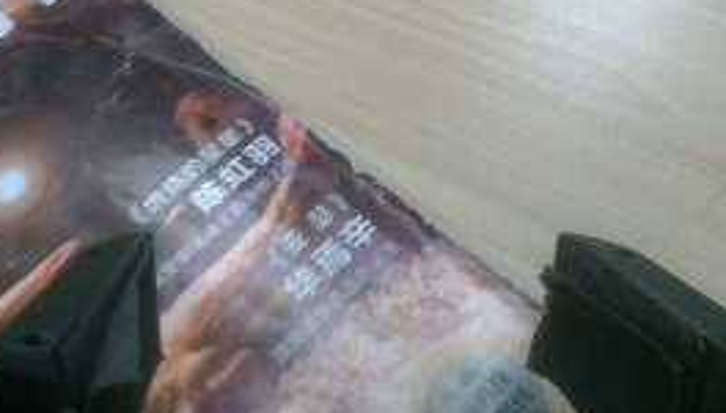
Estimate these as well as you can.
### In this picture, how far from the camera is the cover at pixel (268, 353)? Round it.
around 13 centimeters

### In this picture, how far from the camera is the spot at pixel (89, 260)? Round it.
around 8 centimeters

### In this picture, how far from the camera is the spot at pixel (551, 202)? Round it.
around 16 centimeters

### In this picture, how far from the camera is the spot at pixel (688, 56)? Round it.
around 18 centimeters

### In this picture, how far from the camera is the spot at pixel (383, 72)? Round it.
around 18 centimeters

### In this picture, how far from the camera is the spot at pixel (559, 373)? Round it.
around 10 centimeters

